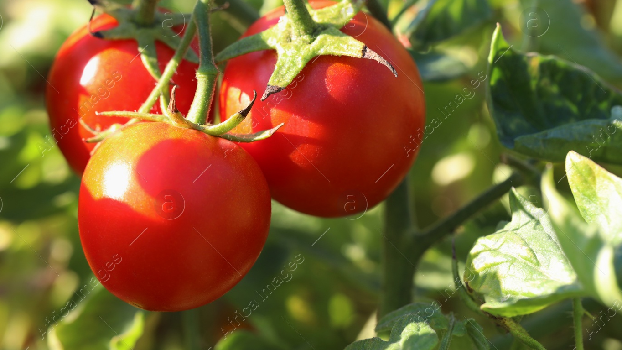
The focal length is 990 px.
what is distance of point (575,139) to the camera
Roughly is fine. Answer in a sentence.
Point (575,139) has a depth from the camera of 275 millimetres.
Depth of the tomato cluster at pixel (215,179) from the viewer? Roughly is fine. Answer in a sentence.
Looking through the camera, the tomato cluster at pixel (215,179) is about 254 millimetres away.
Need depth of the red ripe tomato at pixel (331,121) from the camera. Roughly is fine. Answer in a sentence.
The red ripe tomato at pixel (331,121) lies at roughly 261 millimetres from the camera.
The green calyx at pixel (184,122) is how far from the camera? Roughly is fine. Answer in a sentence.
The green calyx at pixel (184,122) is at a depth of 266 millimetres.
Estimate the distance from the camera to point (86,67). Roughly is fine. Answer in a sentence.
The camera is separated from point (86,67) by 288 millimetres.
